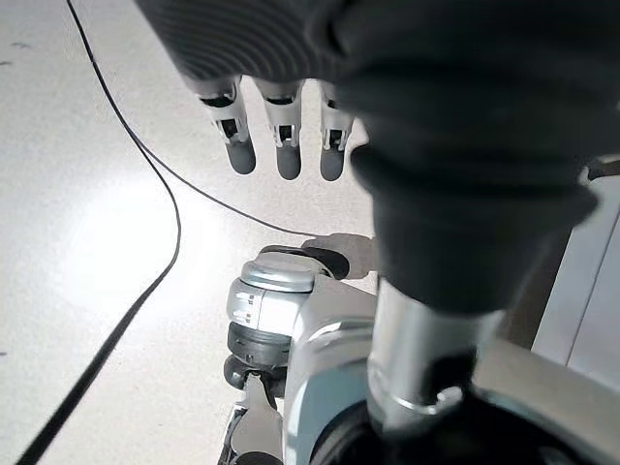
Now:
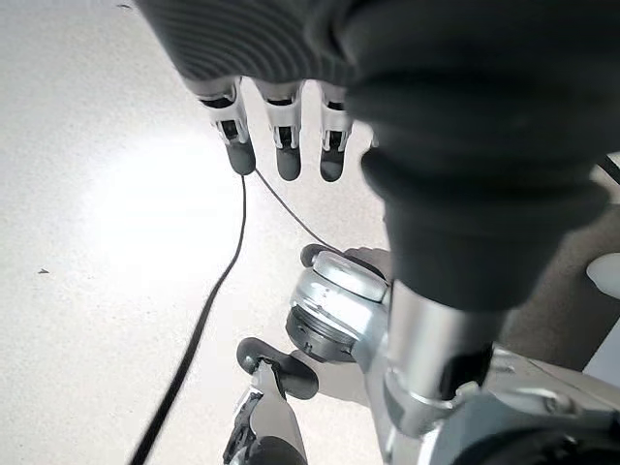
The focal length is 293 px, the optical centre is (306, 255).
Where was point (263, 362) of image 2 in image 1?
[250, 375]
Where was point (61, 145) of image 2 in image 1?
out of view
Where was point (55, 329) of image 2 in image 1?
[35, 406]
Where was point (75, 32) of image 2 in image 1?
out of view
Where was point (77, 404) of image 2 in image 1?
out of view
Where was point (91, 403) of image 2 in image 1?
out of view
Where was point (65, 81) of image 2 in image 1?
out of view
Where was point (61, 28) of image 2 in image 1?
out of view
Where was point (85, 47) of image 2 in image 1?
out of view
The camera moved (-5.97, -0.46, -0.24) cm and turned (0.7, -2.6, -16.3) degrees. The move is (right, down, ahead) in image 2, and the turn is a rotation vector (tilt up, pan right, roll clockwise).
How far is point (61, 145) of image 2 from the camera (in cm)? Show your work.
Match in image 1: out of view, so can't triangulate
Estimated depth ≈ 57.9 cm
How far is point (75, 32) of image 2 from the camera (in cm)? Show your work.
Match in image 1: out of view, so can't triangulate
Estimated depth ≈ 56.3 cm
